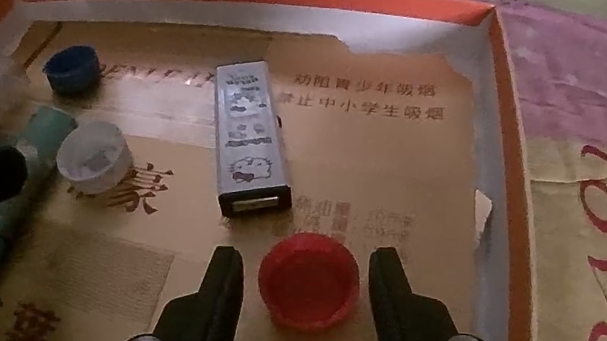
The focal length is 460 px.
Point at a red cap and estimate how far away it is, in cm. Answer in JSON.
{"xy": [307, 274], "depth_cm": 13.1}
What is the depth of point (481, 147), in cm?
17.6
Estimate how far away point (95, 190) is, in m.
0.167
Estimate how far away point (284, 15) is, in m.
0.228
